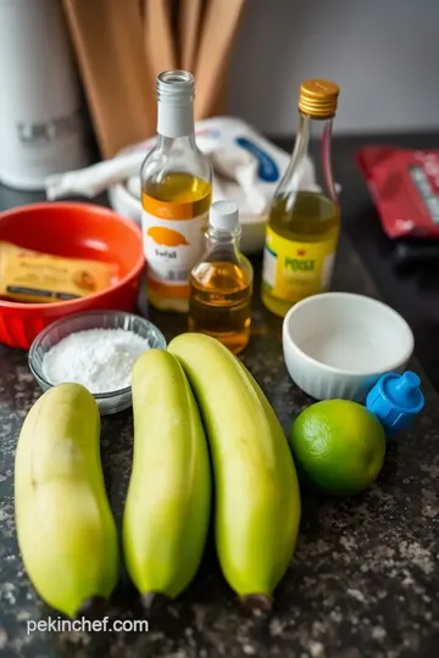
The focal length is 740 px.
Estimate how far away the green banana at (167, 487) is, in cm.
51.8
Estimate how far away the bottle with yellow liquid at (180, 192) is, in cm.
72.4
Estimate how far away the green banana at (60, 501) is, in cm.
50.4
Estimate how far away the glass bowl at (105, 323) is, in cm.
71.0
